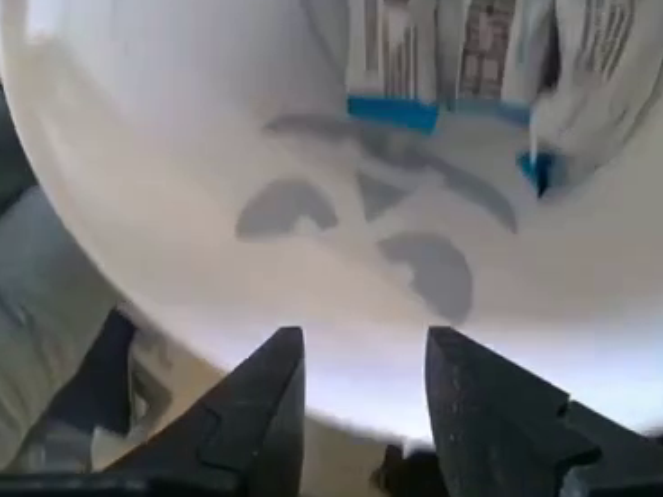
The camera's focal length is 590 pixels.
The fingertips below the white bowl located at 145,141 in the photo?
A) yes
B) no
A
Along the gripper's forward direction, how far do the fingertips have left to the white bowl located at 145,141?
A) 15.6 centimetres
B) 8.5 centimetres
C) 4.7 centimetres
C
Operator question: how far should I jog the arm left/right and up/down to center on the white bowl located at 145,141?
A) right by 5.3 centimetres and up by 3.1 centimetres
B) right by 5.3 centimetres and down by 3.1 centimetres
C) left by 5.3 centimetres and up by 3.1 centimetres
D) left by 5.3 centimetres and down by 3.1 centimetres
C
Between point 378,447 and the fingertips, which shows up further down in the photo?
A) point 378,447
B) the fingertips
A
